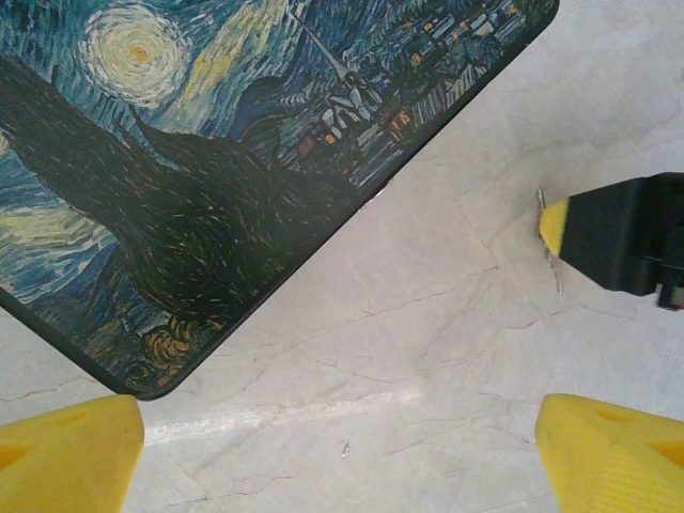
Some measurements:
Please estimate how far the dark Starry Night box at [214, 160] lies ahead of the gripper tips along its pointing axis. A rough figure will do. 78 millimetres along the approach axis.
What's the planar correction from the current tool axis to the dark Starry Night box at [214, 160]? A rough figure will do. That's 43 millimetres to the left and 39 millimetres up.
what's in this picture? a dark, rounded-corner item printed with van gogh's starry night lies on a pale marble-look surface, with yellow gripper fingers at the bottom edge and a black and yellow object on the right.
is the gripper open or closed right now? it's open, with a wide gap between the fingers.
